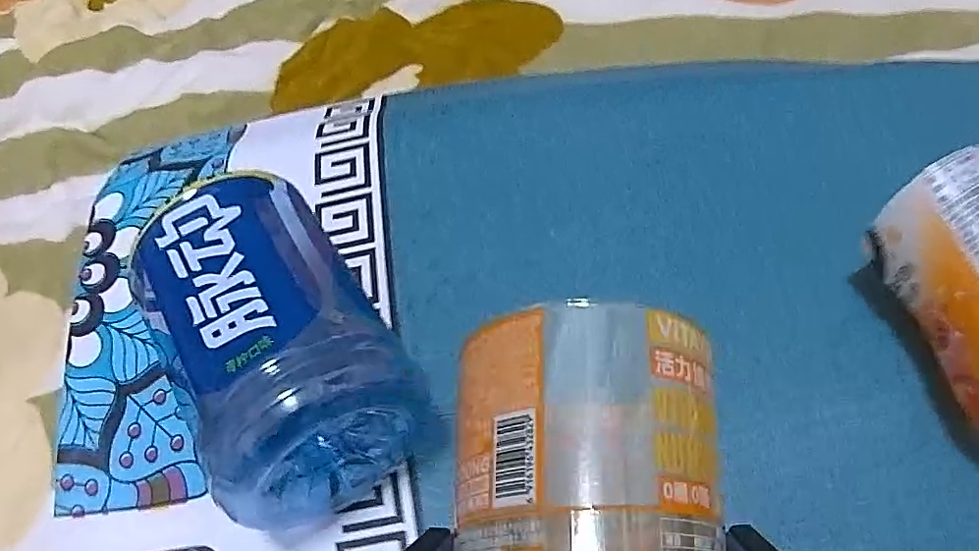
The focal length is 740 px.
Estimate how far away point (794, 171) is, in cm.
26.3
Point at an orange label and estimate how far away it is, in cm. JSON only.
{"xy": [499, 367], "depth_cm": 13.9}
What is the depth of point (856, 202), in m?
0.258
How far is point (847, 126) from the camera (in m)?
0.275
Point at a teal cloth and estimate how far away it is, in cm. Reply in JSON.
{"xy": [717, 194], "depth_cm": 25.6}
